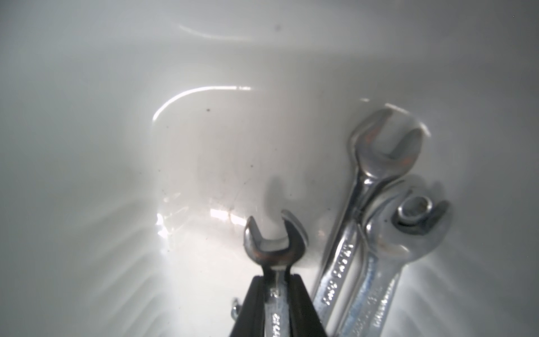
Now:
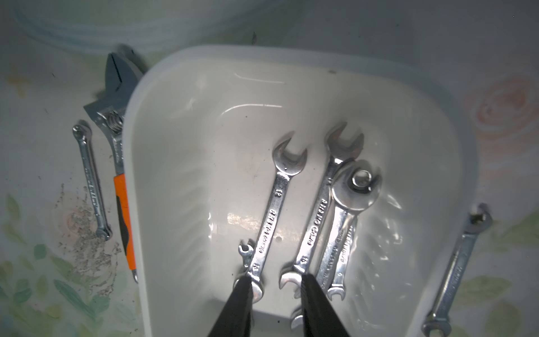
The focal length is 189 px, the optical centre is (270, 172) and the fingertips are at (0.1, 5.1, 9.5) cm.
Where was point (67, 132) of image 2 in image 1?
out of view
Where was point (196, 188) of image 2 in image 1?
[132, 234]
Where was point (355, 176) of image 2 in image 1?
[403, 204]
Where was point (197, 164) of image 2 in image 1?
[131, 195]
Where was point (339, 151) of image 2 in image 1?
[375, 164]
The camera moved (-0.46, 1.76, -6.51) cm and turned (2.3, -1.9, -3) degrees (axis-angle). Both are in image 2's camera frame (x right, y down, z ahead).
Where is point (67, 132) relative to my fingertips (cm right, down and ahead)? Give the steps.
Same point in image 1: out of view, so can't triangulate
Depth ≈ 18.1 cm
Right of the camera ≈ -19.5 cm
Down from the camera ≈ -3.6 cm
Offset = (right, down, depth) - fingertips = (-19.5, -3.6, 18.1) - (0.1, 5.1, 9.5) = (-19.6, -8.7, 8.6) cm
Between the fingers? no
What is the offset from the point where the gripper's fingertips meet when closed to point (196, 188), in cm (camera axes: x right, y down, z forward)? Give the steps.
Same point in image 1: (132, 234)
Lens distortion: small
Without the rotation = (132, 234) rotated by (-2.3, 1.9, 3) degrees = (136, 234)
Shift in x = 136 - 196 = -60 px
Pixels from centre = 136 - 270 = -134 px
Depth = (focal length * move right - pixels from centre * move ahead) / shift = (189 * (-0.46) - (-134) * (-6.51)) / (-60) = (-86.94 - 872.34) / (-60) = -959.28 / (-60) = 16.0 cm
Right of the camera = (x - centre x) * depth / focal length = (196 - 270) * 16.0 / 189 = -6.3 cm
Down from the camera = (y - centre y) * depth / focal length = (188 - 172) * 16.0 / 189 = 1.4 cm
Offset = (right, down, depth) - fingertips = (-6.3, 1.4, 16.0) - (0.1, 5.1, 9.5) = (-6.4, -3.7, 6.5) cm
Between the fingers? no
